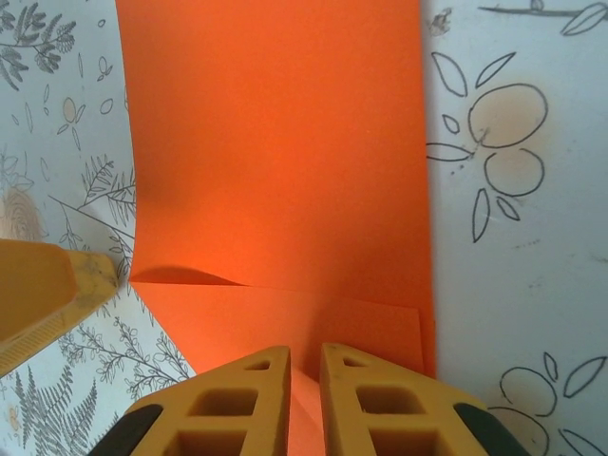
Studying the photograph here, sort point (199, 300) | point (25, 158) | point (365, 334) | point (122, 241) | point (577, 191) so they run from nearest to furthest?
1. point (577, 191)
2. point (365, 334)
3. point (199, 300)
4. point (122, 241)
5. point (25, 158)

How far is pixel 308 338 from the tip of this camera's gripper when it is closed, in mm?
6

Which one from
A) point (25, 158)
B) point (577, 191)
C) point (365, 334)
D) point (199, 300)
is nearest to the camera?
point (577, 191)

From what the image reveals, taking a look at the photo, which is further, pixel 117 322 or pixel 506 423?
pixel 117 322

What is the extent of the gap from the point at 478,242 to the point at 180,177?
0.085m

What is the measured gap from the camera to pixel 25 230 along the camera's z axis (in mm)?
180

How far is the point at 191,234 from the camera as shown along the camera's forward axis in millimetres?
115

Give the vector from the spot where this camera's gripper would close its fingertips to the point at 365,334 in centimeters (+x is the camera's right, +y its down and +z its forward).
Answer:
(1.3, -0.9, -0.7)

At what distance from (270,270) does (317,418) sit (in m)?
0.040

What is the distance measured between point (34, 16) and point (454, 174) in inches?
6.90

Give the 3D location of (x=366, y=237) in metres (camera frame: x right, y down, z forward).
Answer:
(0.014, 0.002, 0.084)

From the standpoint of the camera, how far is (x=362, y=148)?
0.082 meters

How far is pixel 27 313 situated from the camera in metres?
0.084

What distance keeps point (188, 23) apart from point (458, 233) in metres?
0.092

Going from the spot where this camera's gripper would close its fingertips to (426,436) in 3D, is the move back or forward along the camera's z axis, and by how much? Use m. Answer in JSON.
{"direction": "back", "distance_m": 0.034}

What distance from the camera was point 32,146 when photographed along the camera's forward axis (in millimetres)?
165

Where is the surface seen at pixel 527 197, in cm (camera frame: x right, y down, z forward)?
(4.0, -0.5, 6.7)

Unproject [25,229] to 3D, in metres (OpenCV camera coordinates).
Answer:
(-0.136, 0.001, 0.180)

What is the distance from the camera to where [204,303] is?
0.378ft

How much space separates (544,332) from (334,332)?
4.4cm

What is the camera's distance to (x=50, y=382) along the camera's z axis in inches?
7.36

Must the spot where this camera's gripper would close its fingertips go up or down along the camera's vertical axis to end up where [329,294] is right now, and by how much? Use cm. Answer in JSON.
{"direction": "up", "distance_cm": 1.8}

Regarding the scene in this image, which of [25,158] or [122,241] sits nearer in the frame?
[122,241]

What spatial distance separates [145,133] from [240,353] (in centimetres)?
7.6

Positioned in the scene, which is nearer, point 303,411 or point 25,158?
point 303,411

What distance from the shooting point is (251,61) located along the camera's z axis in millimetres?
95

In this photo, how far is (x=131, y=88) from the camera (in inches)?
4.84
